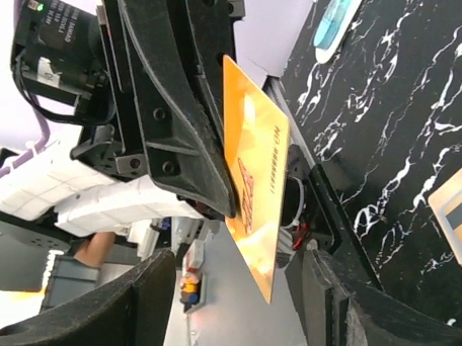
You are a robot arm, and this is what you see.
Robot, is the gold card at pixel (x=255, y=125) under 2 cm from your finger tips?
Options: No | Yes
No
